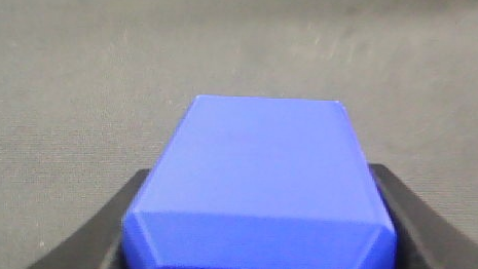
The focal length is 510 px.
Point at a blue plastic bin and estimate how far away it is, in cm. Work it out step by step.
Position in the image: (260, 198)
Edge pixels: (124, 218), (391, 218)
Size in the image = 391 - 124 = 267 px
Physical size ≈ 4.7 cm
Depth = focal length * physical size / size in the image = 510 * 4.7 / 267 = 9.0 cm
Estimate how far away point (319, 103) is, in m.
0.141
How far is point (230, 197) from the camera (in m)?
0.094
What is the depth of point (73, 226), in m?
0.445
